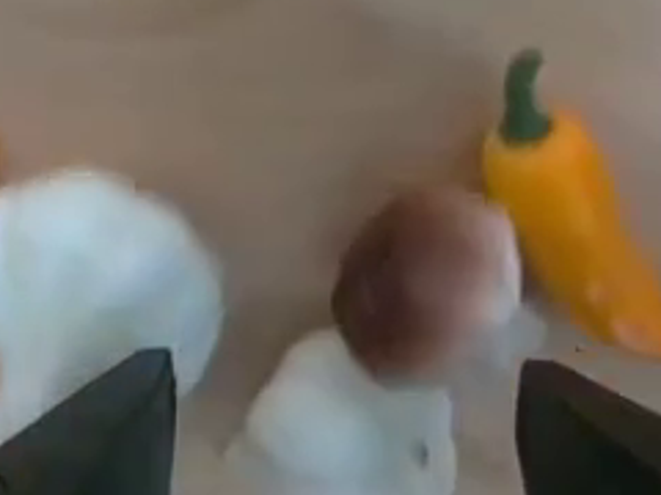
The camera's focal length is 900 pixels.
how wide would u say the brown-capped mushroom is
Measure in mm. 24 millimetres.
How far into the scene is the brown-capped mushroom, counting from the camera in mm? 102 millimetres.
